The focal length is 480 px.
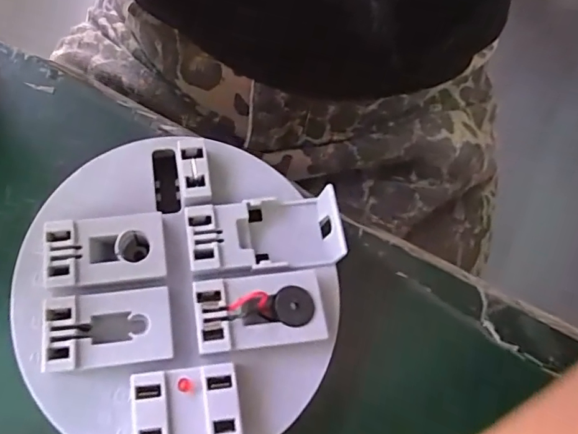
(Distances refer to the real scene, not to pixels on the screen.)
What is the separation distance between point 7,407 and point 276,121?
23.2 cm

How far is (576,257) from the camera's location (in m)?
1.44

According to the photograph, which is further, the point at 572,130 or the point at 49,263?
the point at 572,130

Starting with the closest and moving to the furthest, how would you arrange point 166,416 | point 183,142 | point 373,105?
point 166,416, point 183,142, point 373,105

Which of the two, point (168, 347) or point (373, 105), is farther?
point (373, 105)

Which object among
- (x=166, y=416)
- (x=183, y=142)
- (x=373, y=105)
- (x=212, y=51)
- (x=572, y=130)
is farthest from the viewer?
(x=572, y=130)

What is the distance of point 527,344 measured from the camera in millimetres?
182

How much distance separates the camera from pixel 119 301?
14.2cm

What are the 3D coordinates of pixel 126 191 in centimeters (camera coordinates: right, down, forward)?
(-5.8, -0.9, 16.0)

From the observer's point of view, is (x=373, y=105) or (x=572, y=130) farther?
(x=572, y=130)

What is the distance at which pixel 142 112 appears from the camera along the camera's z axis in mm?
182

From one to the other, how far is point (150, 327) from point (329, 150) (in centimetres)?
22.7

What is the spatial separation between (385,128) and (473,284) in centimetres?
18.5

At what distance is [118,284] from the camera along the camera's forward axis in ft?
0.47

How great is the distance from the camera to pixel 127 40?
363mm

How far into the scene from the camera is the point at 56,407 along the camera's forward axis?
13.7cm

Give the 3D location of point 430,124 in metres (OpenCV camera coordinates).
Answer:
(0.095, -0.068, 0.358)

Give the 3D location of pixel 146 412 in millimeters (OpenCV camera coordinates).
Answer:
(-41, 53, 132)

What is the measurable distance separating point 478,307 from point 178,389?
10.8cm

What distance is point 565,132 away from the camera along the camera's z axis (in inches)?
60.29

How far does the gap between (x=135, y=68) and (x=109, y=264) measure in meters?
0.25

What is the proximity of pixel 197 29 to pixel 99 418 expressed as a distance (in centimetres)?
24.1

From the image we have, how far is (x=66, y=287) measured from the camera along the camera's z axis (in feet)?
0.45
